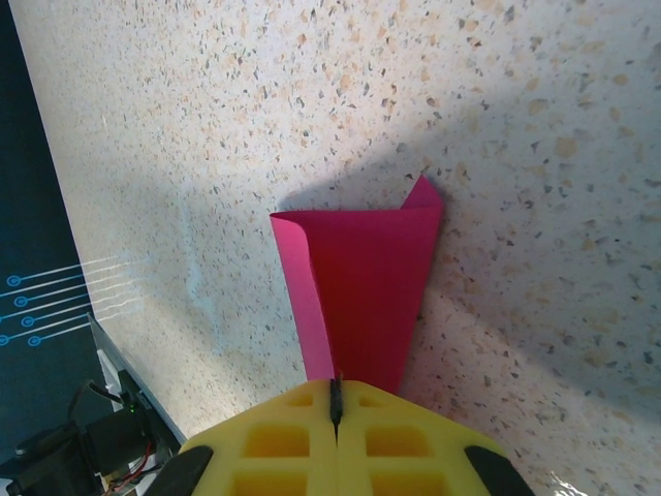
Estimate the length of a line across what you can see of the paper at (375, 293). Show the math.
Physical size ≈ 6.0 cm
Endpoints: (356, 211), (398, 390)
Size in the image = √((398 - 356)² + (390 - 211)²) = 184 px
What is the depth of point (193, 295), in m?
0.270
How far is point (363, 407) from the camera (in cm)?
7.5
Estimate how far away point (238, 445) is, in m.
0.064
